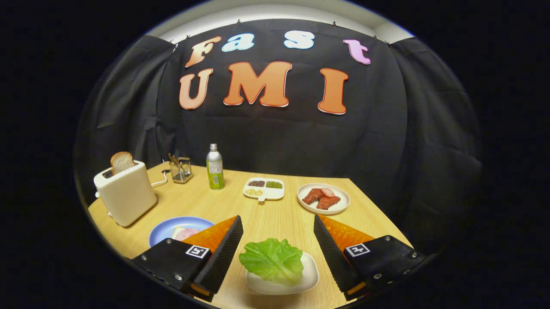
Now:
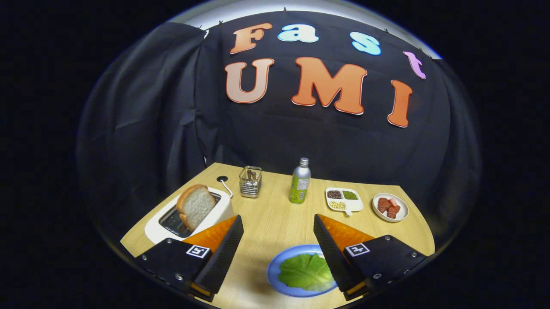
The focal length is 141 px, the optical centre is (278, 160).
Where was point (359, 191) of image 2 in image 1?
[291, 181]
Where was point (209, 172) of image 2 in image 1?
[158, 167]
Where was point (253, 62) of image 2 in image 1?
[199, 73]
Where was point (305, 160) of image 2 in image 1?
[213, 145]
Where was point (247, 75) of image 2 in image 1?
[194, 84]
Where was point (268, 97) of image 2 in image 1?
[207, 101]
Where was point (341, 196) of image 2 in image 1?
[263, 185]
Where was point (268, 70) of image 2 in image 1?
[208, 78]
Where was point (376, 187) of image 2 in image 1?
[315, 179]
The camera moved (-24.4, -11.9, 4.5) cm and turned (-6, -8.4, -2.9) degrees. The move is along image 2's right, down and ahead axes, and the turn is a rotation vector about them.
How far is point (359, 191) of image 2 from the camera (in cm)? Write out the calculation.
In image 1: (291, 181)
Lens distortion: too large to triangulate
Depth ≈ 58.4 cm
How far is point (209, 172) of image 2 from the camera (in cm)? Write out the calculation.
In image 1: (158, 167)
Lens distortion: too large to triangulate
Depth ≈ 64.0 cm
